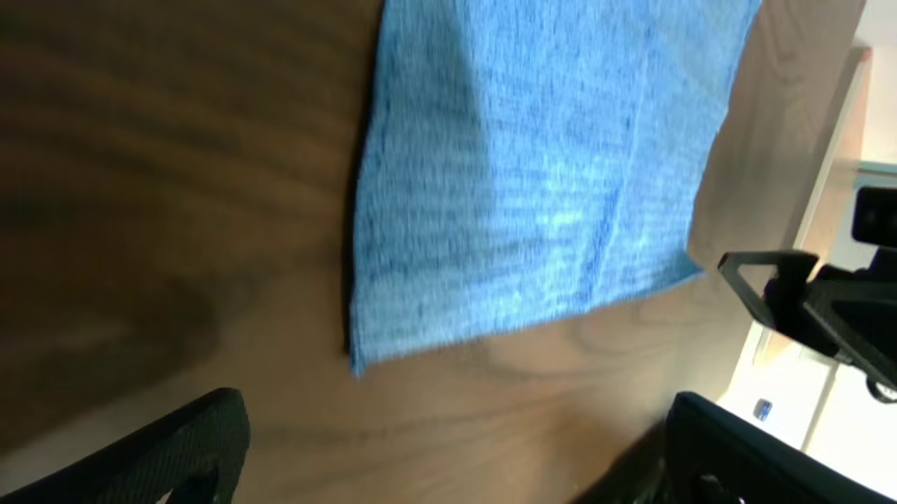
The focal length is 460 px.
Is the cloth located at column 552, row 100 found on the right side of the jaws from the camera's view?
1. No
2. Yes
2
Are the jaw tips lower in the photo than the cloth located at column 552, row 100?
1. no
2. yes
2
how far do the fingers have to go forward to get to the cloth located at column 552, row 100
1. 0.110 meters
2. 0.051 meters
1
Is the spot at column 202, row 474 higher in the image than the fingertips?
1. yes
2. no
2
